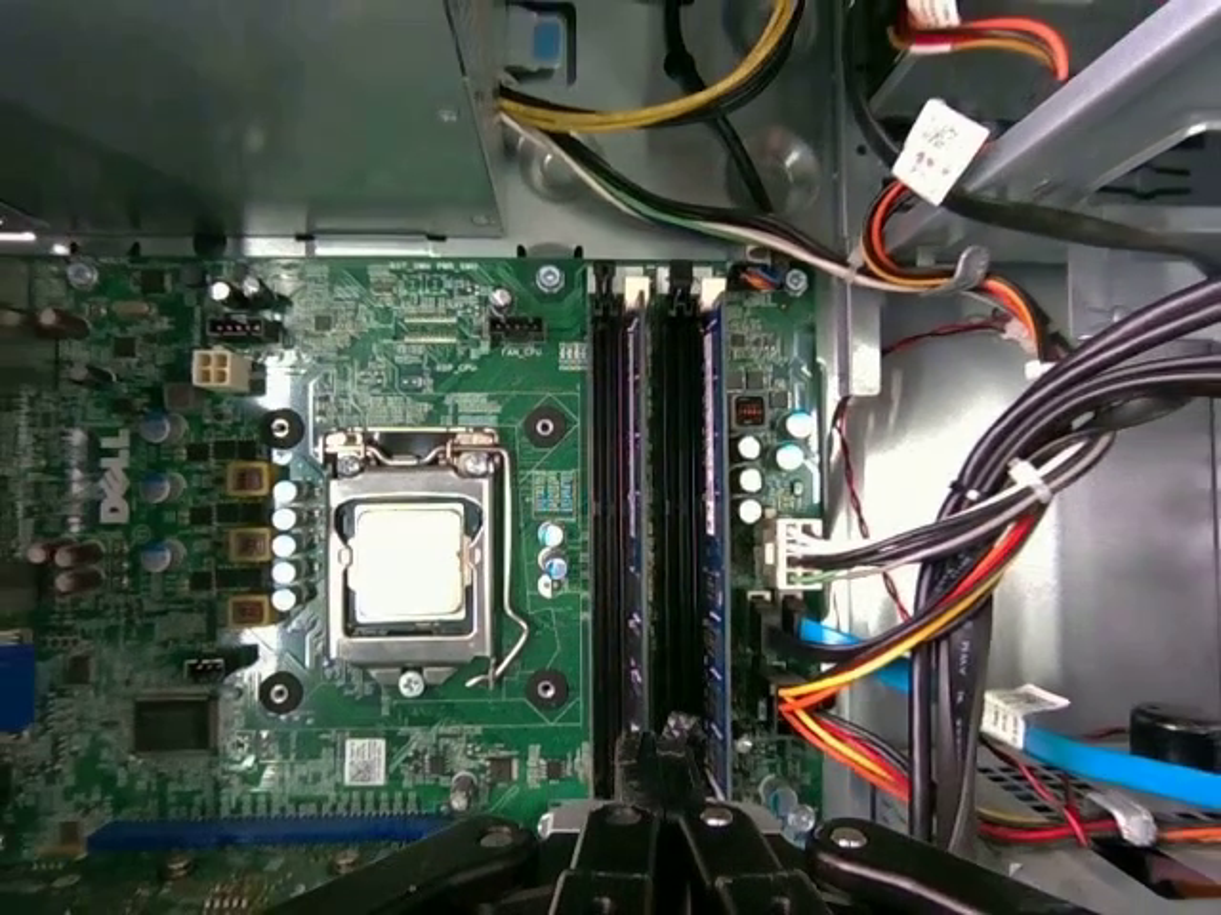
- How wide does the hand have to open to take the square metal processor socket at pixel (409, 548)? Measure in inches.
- Around 1.2 in across.
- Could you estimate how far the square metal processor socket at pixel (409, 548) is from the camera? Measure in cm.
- It's 20.9 cm away.
